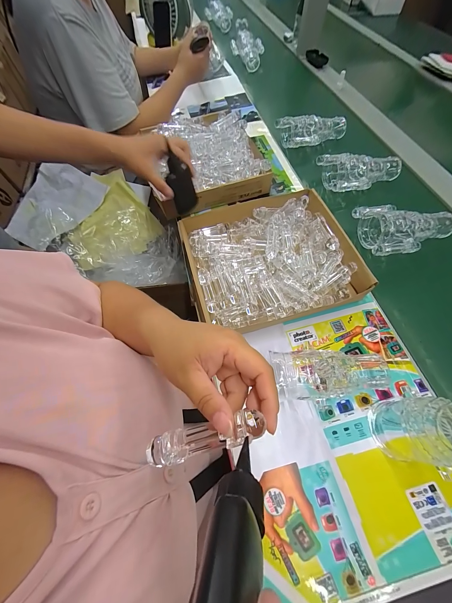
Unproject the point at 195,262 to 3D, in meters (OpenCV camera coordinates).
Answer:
(-0.066, -0.084, 0.517)

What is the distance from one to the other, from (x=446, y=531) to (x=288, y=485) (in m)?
0.20

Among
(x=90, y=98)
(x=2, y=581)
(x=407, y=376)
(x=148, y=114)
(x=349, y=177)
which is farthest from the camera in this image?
(x=148, y=114)

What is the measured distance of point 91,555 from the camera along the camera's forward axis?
166 millimetres

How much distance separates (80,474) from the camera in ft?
0.58

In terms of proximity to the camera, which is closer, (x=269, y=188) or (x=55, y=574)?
(x=55, y=574)

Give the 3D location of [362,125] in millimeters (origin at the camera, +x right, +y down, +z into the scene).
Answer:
(392, -506, 699)

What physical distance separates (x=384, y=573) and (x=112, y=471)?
0.36 metres

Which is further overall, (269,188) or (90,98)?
(90,98)

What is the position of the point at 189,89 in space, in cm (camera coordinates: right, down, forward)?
(-12.4, -70.8, 81.1)

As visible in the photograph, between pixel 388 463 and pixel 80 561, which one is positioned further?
pixel 388 463

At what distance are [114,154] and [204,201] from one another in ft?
0.67

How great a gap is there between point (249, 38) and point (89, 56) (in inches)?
31.04

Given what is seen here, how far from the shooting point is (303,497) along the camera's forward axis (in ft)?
1.09

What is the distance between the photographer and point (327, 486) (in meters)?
0.34

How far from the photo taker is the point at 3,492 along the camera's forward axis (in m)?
0.15

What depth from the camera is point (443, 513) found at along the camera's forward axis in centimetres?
31.8

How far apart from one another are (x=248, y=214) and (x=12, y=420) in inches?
19.81

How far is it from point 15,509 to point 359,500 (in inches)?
15.14

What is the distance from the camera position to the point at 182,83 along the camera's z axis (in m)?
0.83

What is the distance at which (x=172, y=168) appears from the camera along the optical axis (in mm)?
433

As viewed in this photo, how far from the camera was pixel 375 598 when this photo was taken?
0.28 m

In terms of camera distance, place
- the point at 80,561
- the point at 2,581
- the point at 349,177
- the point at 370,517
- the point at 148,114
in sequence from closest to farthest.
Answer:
the point at 2,581, the point at 80,561, the point at 370,517, the point at 349,177, the point at 148,114
